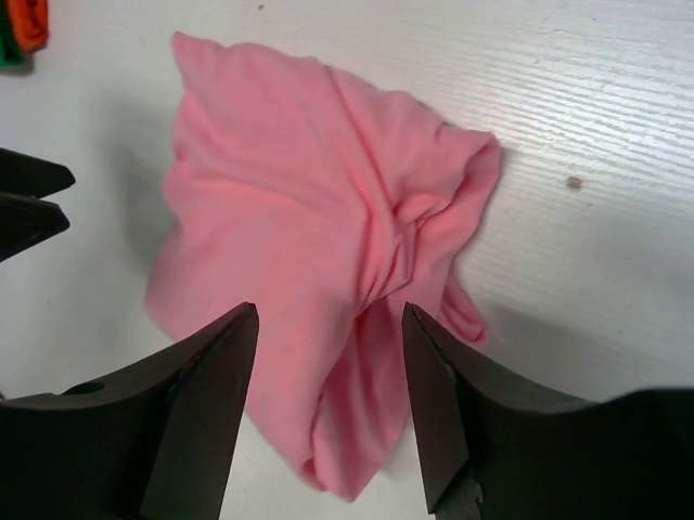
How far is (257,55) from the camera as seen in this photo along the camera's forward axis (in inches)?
8.71

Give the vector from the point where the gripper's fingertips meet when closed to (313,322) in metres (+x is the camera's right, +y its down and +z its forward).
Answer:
(-0.010, 0.010, 0.056)

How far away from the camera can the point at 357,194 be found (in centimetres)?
20.1

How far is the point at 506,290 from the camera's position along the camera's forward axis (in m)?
0.200

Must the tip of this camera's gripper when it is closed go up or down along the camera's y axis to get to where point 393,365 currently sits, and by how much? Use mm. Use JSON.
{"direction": "down", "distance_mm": 33}

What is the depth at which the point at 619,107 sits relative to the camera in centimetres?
16.7

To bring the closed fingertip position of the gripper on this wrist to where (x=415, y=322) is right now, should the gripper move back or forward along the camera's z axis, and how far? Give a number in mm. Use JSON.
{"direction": "back", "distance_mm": 25}

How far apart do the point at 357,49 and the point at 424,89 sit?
0.047m

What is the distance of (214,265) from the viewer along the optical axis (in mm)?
253

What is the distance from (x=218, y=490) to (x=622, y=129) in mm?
190

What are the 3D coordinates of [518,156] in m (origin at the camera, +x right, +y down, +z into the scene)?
(0.077, -0.049, 0.189)

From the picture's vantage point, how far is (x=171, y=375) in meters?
0.082

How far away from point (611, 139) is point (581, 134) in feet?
0.036

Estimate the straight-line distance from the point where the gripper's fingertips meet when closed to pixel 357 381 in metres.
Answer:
0.068

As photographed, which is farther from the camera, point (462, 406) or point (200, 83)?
point (200, 83)

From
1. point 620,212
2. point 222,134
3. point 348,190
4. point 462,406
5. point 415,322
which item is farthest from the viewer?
point 222,134

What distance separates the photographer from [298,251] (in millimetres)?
219

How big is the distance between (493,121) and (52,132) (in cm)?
43.2

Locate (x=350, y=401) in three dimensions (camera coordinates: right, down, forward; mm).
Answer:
(2, 65, 205)

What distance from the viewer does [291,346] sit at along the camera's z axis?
20.8 cm

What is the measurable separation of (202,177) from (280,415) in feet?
0.477

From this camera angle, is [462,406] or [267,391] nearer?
[462,406]

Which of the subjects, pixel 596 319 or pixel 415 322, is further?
pixel 596 319

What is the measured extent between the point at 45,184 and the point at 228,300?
15.4 centimetres

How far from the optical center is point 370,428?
20.7 centimetres

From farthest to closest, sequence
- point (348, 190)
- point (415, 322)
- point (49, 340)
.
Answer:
point (49, 340) → point (348, 190) → point (415, 322)

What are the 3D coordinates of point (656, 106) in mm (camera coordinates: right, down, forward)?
(118, -61, 160)
